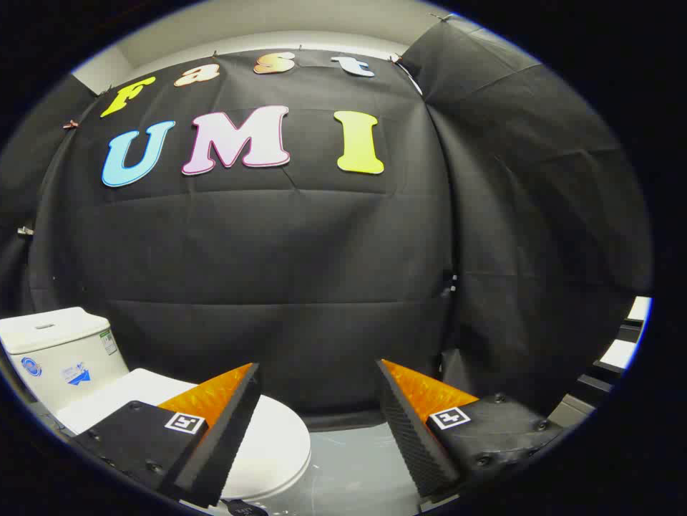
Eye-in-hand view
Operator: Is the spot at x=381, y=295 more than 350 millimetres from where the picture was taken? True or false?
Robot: true
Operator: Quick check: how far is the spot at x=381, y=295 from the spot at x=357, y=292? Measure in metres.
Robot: That's roughly 0.084 metres.
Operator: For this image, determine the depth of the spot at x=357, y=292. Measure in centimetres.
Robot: Roughly 73.2 centimetres.
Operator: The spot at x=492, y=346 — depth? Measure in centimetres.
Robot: 60.2 centimetres or so.
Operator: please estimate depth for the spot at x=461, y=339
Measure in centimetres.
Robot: It's 74.1 centimetres away.
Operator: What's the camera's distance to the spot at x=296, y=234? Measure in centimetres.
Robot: The spot at x=296, y=234 sits about 69.1 centimetres away.
